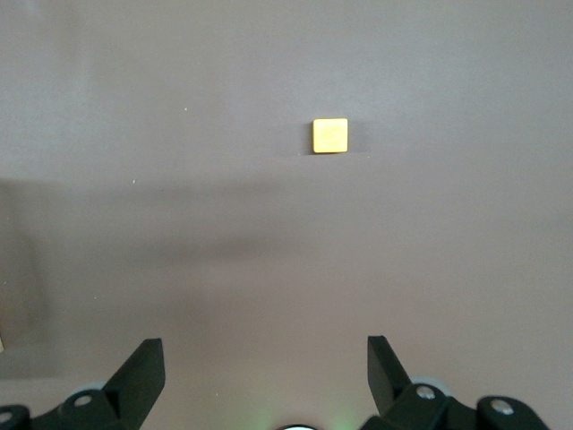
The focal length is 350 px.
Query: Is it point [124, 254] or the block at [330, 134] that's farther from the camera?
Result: point [124, 254]
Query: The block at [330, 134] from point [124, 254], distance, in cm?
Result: approx. 42.2 centimeters
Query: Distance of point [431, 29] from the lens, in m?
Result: approx. 0.524 meters
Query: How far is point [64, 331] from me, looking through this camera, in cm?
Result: approx. 66.4 centimeters
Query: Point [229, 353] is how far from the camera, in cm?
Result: approx. 66.3 centimeters
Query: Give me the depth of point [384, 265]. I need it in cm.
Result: approx. 61.3 centimeters
